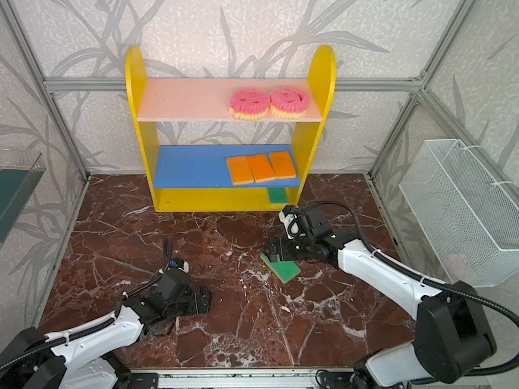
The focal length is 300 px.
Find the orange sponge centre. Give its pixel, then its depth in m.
(260, 168), 1.038 m
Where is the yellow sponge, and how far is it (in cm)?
(240, 171), 104.2 cm
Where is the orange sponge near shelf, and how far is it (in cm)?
(283, 166), 103.9 cm
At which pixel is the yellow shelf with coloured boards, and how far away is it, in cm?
(184, 178), 101.8 cm
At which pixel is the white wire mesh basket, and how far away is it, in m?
(483, 234), 0.627 m
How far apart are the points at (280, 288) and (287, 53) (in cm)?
71.3
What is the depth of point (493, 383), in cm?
75.5
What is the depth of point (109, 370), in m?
0.626
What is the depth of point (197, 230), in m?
1.063
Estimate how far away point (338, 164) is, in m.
1.270
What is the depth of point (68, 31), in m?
0.862
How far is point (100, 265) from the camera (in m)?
0.980
